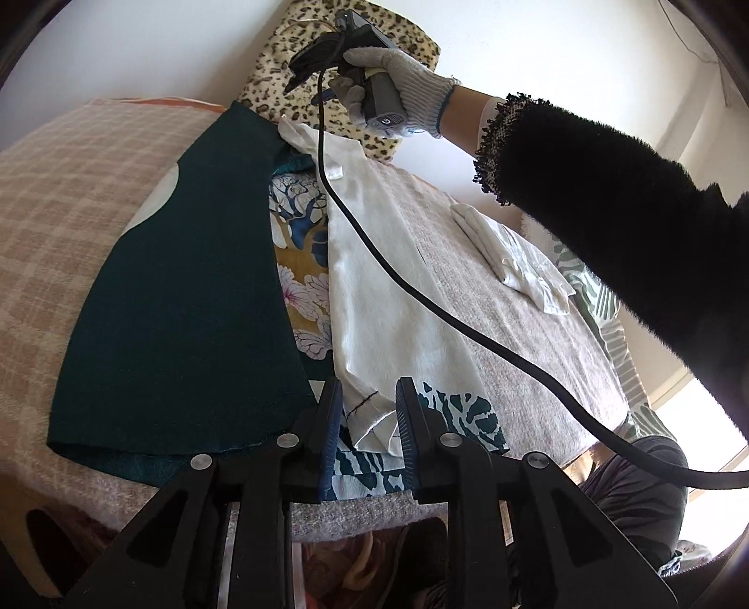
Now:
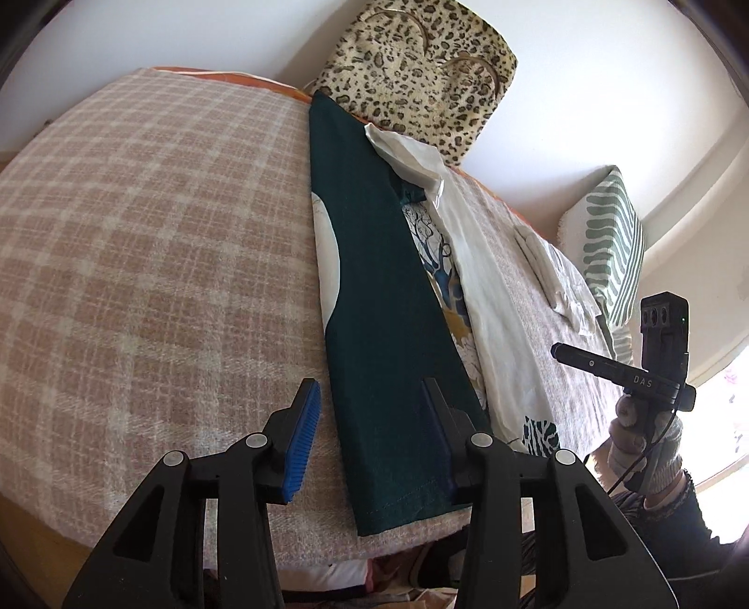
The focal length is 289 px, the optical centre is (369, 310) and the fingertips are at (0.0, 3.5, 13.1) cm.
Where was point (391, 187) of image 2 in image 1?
[272, 158]
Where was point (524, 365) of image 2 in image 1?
[427, 321]
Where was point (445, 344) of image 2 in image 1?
[264, 274]
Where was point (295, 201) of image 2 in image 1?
[158, 171]
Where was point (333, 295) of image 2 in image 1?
[139, 224]
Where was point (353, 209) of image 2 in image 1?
[209, 171]
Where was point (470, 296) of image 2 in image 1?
[336, 239]
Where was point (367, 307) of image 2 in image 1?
[169, 233]
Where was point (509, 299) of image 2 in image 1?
[416, 255]
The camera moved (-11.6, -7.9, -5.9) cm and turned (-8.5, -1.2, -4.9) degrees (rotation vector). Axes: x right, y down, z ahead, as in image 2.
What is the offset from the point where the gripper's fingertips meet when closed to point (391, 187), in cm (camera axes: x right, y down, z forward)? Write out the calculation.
Same point in image 1: (272, 158)
Lens distortion: too large to triangulate
Depth by eye: about 31.6 cm
Right of the camera: about 2.6 cm
Down from the camera: about -14.5 cm
Offset = (right, down, depth) - fingertips = (2.6, -14.5, 31.6) - (0.0, 3.5, 13.1) = (2.6, -18.0, 18.5) cm
Between the fingers? no
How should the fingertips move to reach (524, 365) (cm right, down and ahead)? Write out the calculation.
Same point in image 1: (427, 321)
Lens distortion: too large to triangulate
Depth by eye: about 27.2 cm
Right of the camera: about 16.5 cm
Down from the camera: about 5.8 cm
Offset = (right, down, depth) - fingertips = (16.5, 5.8, 27.2) - (0.0, 3.5, 13.1) = (16.5, 2.3, 14.1) cm
Between the fingers? no
